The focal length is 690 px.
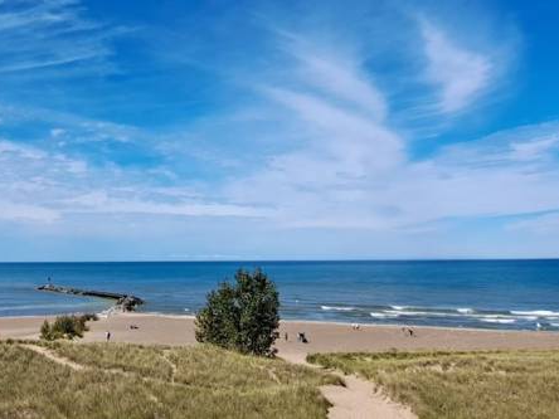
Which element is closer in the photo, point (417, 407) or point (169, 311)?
point (417, 407)

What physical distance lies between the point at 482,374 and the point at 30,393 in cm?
1508

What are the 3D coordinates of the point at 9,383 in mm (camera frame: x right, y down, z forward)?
(-8574, 5612, 20687)

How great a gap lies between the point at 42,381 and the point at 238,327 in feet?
48.9

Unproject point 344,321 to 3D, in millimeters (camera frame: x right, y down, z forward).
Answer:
(5029, 10184, 66382)

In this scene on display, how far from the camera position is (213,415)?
16.3 metres

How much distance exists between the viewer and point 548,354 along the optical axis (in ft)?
121

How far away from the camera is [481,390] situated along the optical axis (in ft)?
71.9

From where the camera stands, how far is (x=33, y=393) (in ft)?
62.7

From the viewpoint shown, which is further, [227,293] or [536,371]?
[227,293]

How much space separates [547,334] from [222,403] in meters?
45.0

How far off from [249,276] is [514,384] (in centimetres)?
1535

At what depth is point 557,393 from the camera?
2213 centimetres

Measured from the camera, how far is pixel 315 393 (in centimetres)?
1936

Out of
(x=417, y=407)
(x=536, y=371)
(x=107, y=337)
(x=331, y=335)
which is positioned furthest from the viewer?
(x=331, y=335)

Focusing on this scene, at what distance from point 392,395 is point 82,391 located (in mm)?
8567

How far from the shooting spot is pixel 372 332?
55.7 meters

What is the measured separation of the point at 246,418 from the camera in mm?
16137

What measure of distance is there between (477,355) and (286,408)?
19.6m

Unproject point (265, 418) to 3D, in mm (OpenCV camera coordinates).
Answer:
(-470, 4776, 16239)

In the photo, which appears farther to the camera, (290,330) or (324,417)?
(290,330)

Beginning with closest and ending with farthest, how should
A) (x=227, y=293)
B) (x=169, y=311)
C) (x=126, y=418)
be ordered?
(x=126, y=418)
(x=227, y=293)
(x=169, y=311)

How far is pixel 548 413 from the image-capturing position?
1910 cm
